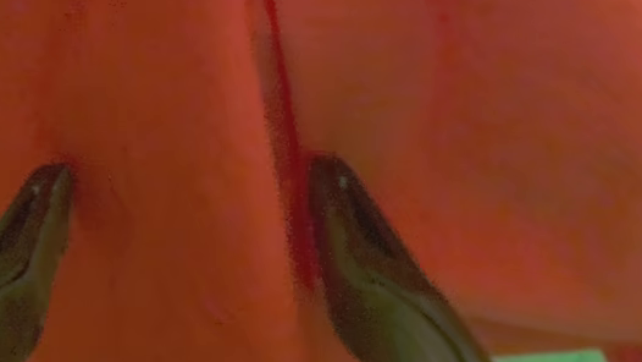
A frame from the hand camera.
1. I'm checking: point (222, 60) further than 60 mm from the camera?
yep
2. What's the depth of point (225, 62) in this frame (mm)? Number only.
100
3. Compute the depth of point (418, 97) in camera coordinates. Give it in mm. Number only.
108
4. Calculate the distance from point (225, 62) to point (418, 97). Give it in mm. Number only.
33
5. Distance from point (222, 60) to point (353, 29) (mm)? Number only.
24
